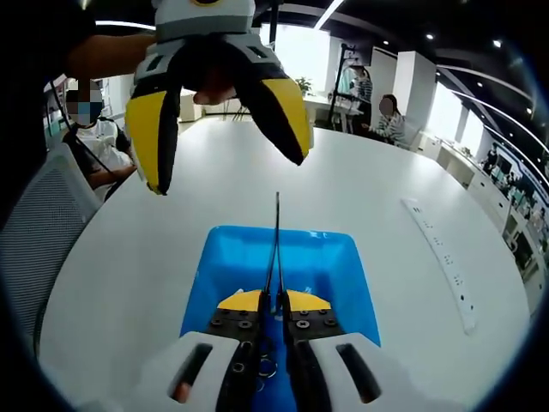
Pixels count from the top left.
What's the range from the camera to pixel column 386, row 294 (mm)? 156mm
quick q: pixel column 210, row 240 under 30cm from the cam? Yes
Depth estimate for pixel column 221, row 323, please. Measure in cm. 6.7cm
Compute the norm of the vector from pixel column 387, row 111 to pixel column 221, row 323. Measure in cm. 230.1cm
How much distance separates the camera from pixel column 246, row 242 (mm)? 150mm
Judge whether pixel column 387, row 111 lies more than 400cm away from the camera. No
